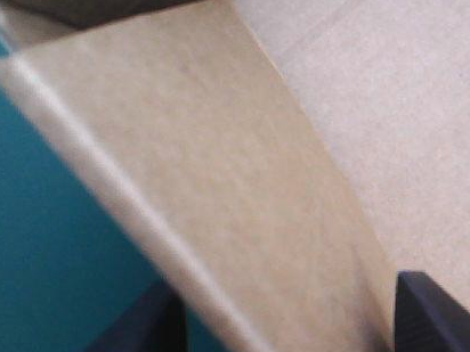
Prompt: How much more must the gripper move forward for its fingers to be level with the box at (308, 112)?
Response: 6.2 cm

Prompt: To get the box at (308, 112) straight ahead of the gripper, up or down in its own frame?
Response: up

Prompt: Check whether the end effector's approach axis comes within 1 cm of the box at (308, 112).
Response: no

